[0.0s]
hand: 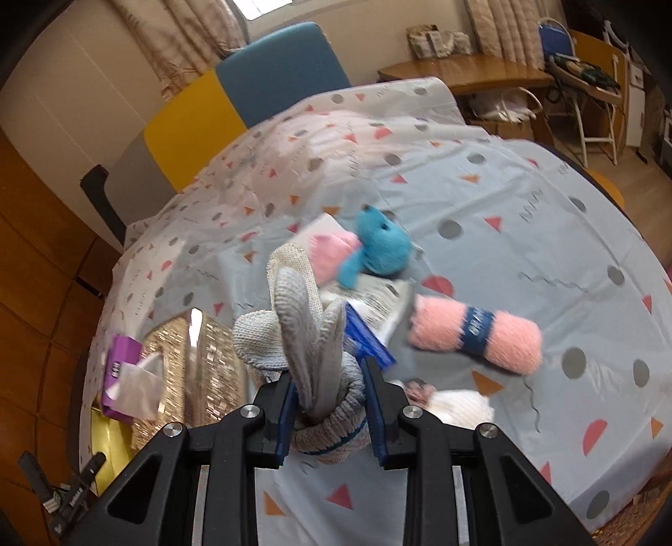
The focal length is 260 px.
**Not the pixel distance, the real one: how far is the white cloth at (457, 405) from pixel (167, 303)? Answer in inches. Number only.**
21

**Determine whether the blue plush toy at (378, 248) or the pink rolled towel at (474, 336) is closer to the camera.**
pink rolled towel

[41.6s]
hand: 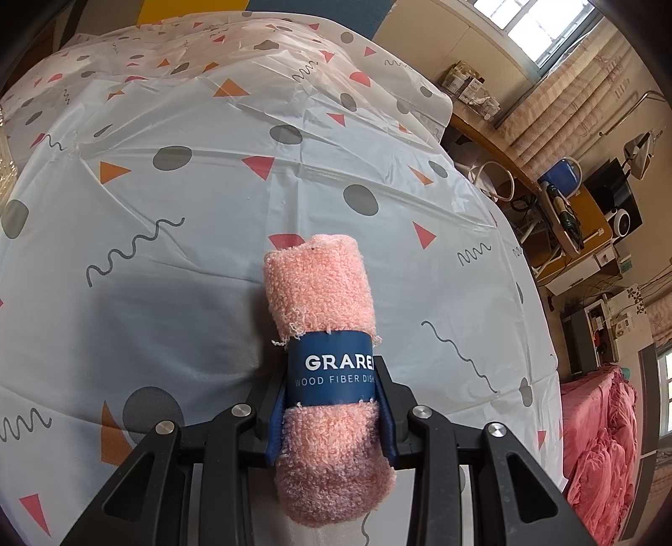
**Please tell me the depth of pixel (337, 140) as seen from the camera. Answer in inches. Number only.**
9

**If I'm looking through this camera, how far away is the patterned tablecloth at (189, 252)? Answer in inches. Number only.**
5

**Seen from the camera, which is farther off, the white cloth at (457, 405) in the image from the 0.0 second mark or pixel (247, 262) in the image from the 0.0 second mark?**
pixel (247, 262) in the image from the 0.0 second mark

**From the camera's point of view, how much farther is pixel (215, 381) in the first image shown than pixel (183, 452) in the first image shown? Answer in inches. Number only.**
7

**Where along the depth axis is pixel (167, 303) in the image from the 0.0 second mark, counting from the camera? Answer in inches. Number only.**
19

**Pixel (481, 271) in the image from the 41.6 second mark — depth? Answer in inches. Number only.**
9

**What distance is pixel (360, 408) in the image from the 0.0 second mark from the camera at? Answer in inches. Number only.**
4

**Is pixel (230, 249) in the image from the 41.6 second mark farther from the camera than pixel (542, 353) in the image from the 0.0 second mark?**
no

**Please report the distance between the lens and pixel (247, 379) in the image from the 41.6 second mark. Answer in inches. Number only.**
4

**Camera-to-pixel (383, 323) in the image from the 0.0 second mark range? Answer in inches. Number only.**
10

